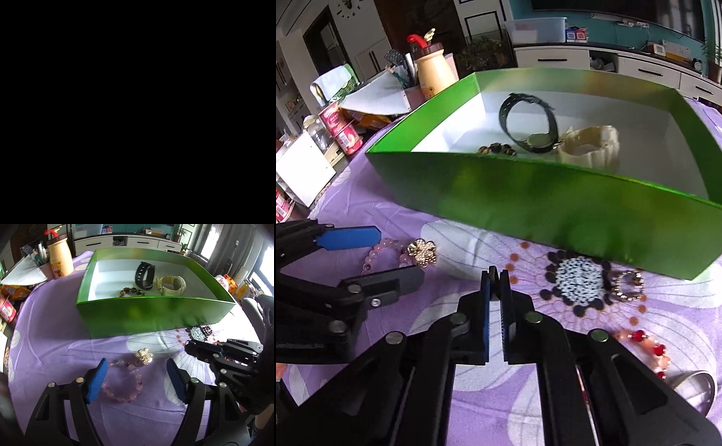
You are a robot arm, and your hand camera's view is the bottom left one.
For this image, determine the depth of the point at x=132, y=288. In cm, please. 21.5
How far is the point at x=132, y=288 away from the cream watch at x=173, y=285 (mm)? 103
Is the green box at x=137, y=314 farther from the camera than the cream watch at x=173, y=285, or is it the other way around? cream watch
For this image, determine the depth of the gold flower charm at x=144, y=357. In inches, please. 5.2
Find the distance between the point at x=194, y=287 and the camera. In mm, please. 259
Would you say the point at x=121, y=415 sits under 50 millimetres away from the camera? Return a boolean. false
